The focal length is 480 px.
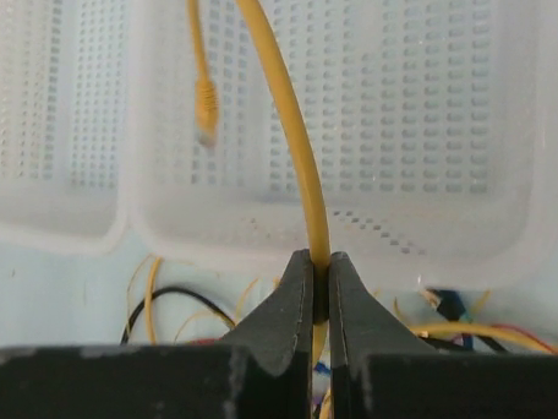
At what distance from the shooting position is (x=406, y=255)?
241mm

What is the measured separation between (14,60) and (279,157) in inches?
12.60

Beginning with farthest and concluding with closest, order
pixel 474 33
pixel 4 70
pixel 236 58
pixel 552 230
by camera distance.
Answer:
pixel 4 70, pixel 236 58, pixel 474 33, pixel 552 230

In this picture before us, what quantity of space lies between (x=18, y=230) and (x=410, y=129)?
1.061ft

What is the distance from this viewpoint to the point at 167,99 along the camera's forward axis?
33.7 cm

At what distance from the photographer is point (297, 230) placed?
0.31 m

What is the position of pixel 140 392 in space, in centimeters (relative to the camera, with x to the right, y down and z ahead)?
(-0.9, 1.2, 3.4)

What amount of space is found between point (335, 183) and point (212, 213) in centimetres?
9.3

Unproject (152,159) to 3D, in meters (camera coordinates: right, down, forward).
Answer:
(-0.085, -0.033, 0.333)

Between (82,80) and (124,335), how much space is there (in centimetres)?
27.1

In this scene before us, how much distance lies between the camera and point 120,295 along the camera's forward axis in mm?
504

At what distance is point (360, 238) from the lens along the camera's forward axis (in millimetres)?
281

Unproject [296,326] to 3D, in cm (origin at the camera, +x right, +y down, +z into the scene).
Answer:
(0.3, 2.1, 8.7)

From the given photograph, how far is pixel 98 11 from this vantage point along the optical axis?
51.6 cm

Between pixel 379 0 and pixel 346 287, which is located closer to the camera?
pixel 346 287

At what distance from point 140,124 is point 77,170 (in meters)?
0.24

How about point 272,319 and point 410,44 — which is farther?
point 410,44

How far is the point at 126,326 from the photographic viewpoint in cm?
49.2

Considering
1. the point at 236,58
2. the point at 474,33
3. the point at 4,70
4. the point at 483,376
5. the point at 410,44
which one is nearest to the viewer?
the point at 483,376

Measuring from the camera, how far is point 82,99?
1.739ft

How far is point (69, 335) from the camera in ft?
1.81

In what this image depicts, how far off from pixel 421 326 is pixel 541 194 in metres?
0.14

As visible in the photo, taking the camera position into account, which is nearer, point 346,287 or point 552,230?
point 346,287
